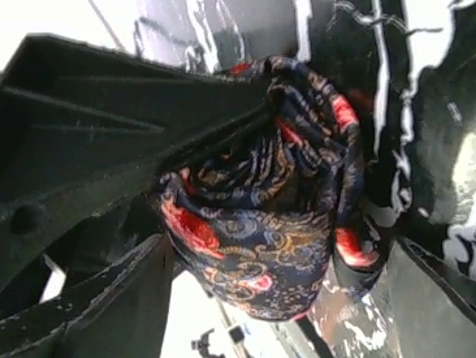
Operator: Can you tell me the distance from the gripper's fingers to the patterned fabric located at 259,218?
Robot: The gap is 16 millimetres.
